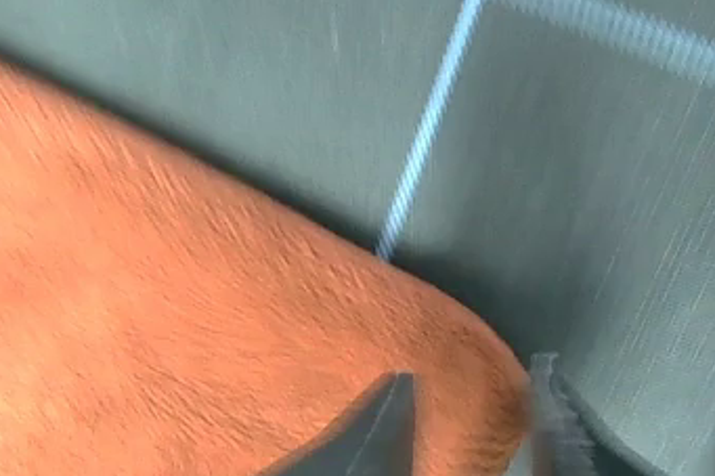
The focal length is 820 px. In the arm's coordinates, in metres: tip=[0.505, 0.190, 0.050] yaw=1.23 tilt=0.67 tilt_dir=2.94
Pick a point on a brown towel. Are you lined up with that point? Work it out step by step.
Brown towel: at (63, 313)
Spot straight below the gripper: (479, 366)
Gap right in the picture: about -0.093 m
Gap up in the picture: about 0.006 m
Picture right, in the arm's axes = (cos(yaw), sin(yaw)) = (cos(1.23), sin(1.23)) = (0.334, 0.942)
Picture up, in the arm's axes = (-sin(yaw), cos(yaw)) = (-0.942, 0.334)
Move = gap right * picture right + gap up * picture up = -0.093 * (0.334, 0.942) + 0.006 * (-0.942, 0.334) = (-0.037, -0.086) m
New position = tip + move = (0.505, 0.190) + (-0.037, -0.086) = (0.468, 0.104) m
Length of the move = sqrt((-0.037)^2 + (-0.086)^2) = 0.094 m
Lined up (within 0.02 m)? 0.094 >= 0.02, so no
